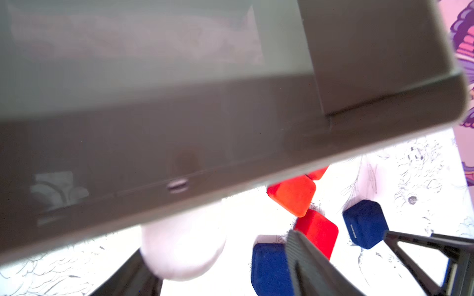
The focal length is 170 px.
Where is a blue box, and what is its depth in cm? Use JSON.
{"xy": [364, 219], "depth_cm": 25.2}
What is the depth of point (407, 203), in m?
0.308
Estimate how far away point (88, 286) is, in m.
0.184
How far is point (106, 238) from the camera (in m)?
0.194
